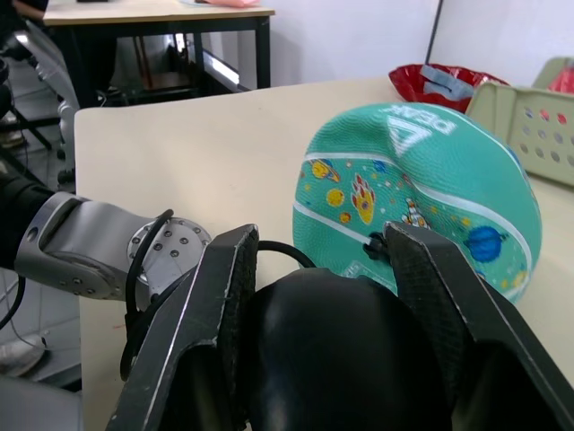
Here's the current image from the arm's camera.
How far does pixel 413,111 lie from the point of view of this shot in cm? Round it.
23
When you look at this picture and think about how far things are from the camera, which would you say is nearer, the ball at 417,192 or pixel 181,165?
ball at 417,192
Tell me how far it is between pixel 413,111 and the ball at 417,192. In cm, please. Round it.
5
